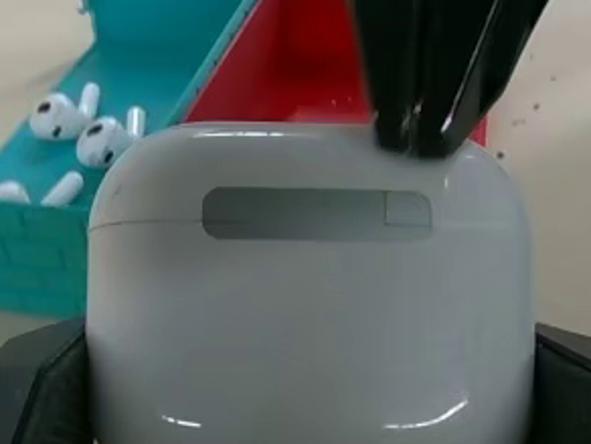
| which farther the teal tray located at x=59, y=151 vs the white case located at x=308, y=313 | teal tray |
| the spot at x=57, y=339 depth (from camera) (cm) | 9.0 |
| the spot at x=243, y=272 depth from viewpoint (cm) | 8.8 |
